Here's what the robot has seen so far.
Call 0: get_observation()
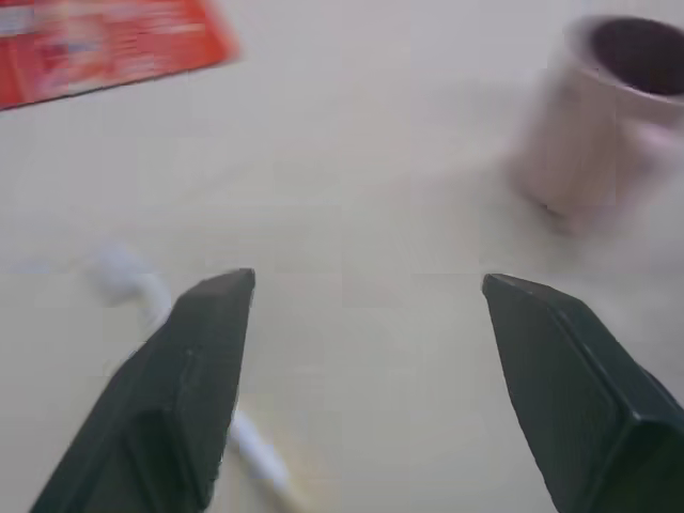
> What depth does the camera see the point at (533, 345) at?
Roughly 0.079 meters
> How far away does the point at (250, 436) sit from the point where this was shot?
Roughly 0.192 meters
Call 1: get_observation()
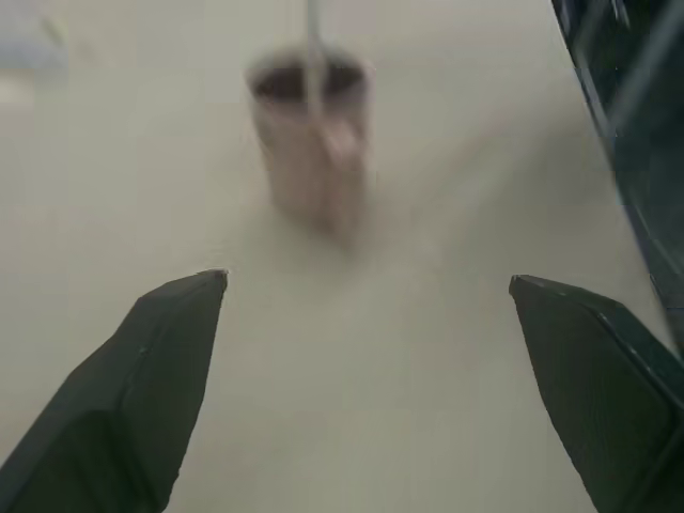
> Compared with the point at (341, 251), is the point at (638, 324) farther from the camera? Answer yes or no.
No
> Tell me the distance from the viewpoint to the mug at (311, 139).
Roughly 0.268 meters
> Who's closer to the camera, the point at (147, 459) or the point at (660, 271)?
The point at (147, 459)
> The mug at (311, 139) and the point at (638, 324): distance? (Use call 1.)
Roughly 0.228 meters
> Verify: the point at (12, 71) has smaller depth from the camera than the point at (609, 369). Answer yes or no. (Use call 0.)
No
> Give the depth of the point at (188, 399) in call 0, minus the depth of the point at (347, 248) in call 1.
-0.233 meters
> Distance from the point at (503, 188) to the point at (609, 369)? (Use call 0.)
Roughly 0.238 meters
